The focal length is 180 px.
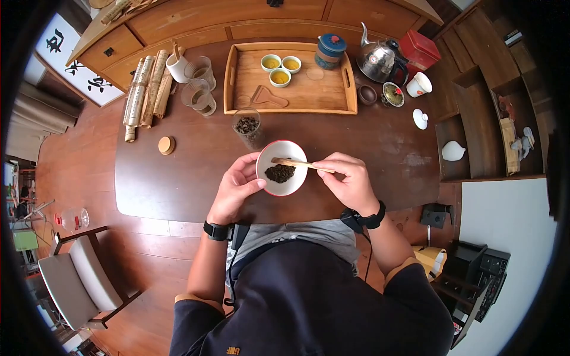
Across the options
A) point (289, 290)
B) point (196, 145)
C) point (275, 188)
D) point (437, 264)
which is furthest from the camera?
point (437, 264)

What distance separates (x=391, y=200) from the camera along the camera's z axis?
49.1 cm

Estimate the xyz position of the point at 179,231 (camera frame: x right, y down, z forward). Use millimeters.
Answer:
(-695, 373, 1037)

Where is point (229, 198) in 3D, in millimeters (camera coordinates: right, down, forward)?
(-106, 45, 348)

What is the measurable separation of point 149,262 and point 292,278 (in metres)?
1.300

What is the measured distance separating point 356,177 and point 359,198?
0.043 m

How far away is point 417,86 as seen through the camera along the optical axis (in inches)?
17.69

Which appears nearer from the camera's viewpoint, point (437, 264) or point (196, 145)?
point (196, 145)

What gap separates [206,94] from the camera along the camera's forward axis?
15.55 inches

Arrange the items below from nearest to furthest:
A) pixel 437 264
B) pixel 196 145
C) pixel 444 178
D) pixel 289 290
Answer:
pixel 289 290 < pixel 196 145 < pixel 437 264 < pixel 444 178

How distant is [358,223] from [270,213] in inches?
9.47

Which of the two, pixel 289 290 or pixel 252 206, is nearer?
pixel 289 290

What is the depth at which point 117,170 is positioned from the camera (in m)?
0.441

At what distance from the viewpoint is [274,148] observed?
16.43 inches

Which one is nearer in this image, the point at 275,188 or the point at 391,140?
the point at 275,188

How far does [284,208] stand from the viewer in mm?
495

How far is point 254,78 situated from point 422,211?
1.664 meters

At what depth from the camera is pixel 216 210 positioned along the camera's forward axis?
1.163 feet

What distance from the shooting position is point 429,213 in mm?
1250

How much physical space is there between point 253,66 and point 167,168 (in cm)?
40.2

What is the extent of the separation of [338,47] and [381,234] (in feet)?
1.567

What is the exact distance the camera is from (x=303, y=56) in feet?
1.608

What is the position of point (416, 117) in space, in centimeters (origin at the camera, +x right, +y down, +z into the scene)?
(47.7, -20.8, 50.0)
